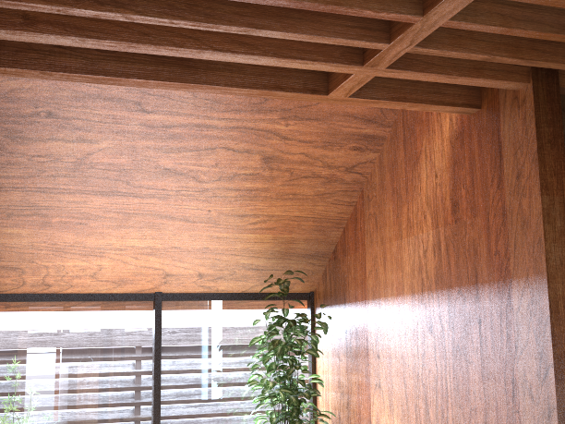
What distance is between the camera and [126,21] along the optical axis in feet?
10.2

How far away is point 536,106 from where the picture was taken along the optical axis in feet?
11.8

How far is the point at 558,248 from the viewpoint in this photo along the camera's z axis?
350 centimetres

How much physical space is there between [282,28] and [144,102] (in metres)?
1.71

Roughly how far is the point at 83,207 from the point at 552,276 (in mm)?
2913

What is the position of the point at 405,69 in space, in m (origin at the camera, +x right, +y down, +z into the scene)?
(0.52, -0.60, 3.44)

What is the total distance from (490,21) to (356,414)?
10.5 feet

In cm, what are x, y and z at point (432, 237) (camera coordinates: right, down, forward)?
(83, 14, 447)

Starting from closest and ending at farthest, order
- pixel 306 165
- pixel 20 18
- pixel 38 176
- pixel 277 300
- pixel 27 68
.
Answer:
pixel 20 18 → pixel 27 68 → pixel 38 176 → pixel 306 165 → pixel 277 300

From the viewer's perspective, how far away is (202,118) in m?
4.71

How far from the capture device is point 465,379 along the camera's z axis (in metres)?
4.09

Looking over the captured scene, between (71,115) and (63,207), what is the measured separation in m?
0.77

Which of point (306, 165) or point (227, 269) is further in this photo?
point (227, 269)

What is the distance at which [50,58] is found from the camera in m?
3.42

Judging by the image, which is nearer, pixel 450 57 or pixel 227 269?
pixel 450 57

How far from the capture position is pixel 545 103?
3.60 metres

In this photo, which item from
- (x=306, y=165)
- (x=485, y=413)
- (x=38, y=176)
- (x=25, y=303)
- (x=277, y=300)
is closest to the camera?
(x=485, y=413)

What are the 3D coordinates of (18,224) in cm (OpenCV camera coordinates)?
(-162, 7, 514)

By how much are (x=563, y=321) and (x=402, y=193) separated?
160cm

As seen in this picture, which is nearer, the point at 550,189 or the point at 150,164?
the point at 550,189

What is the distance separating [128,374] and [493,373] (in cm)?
289

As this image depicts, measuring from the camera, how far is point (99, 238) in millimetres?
5377

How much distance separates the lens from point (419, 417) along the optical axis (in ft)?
15.0
